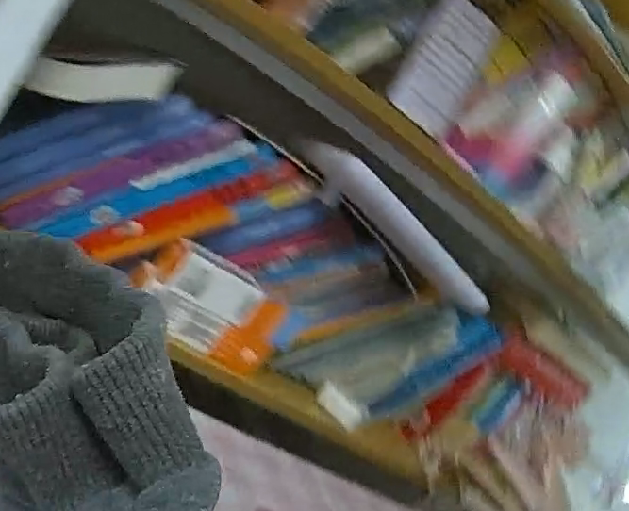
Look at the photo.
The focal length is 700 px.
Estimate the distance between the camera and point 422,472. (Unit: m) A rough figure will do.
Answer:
The estimated depth of point 422,472 from the camera is 0.80 metres.
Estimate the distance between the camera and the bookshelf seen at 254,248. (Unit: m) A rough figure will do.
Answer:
The estimated depth of the bookshelf seen at 254,248 from the camera is 0.70 metres.
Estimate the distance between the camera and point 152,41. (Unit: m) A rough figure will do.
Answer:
The estimated depth of point 152,41 from the camera is 0.66 metres.
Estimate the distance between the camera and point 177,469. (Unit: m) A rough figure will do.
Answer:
The estimated depth of point 177,469 from the camera is 0.13 metres.
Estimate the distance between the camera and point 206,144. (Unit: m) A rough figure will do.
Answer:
The estimated depth of point 206,144 from the camera is 0.65 metres.
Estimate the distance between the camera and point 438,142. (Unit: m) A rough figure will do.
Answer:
The estimated depth of point 438,142 from the camera is 0.70 metres.
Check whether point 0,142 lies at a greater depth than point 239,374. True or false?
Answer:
False.
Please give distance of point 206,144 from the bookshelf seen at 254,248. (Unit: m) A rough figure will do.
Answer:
Taking depth into account, point 206,144 and the bookshelf seen at 254,248 are 0.12 metres apart.
